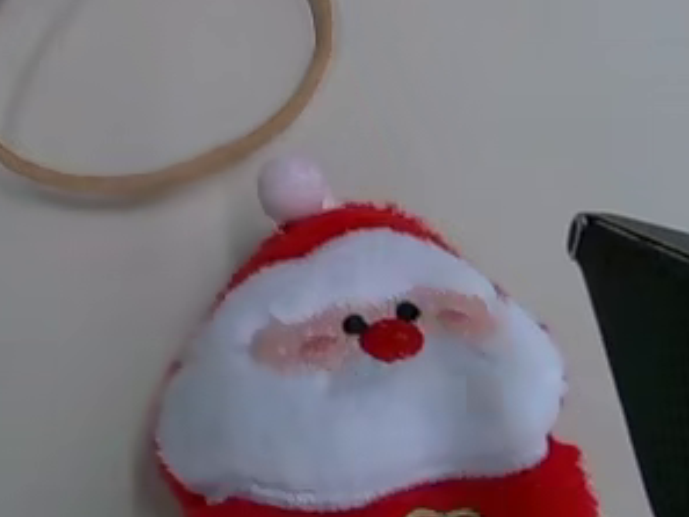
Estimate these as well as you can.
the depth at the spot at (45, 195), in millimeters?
Close to 176mm.
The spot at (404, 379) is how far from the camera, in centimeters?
12.8cm, roughly.
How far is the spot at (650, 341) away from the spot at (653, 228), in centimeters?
About 1.5cm, straight-line.
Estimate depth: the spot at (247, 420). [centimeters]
Looks like 12.7cm.
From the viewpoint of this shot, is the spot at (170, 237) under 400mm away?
Yes
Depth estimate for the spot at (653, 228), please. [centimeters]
Depth: 10.4cm.
